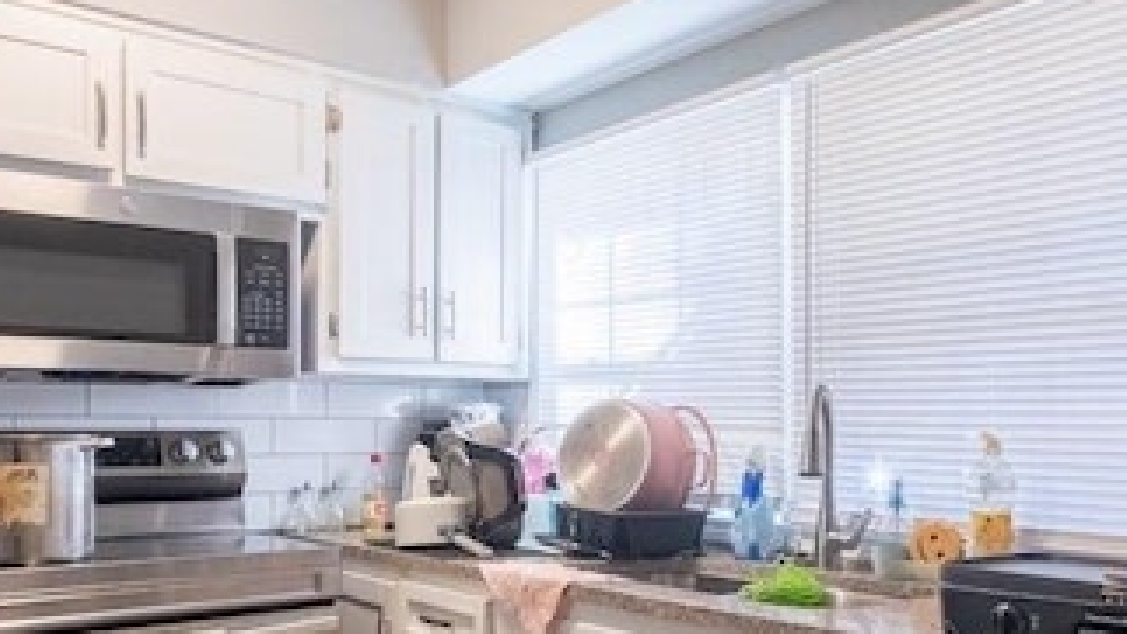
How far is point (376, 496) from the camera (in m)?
2.96
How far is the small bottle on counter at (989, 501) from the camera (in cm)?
202.5
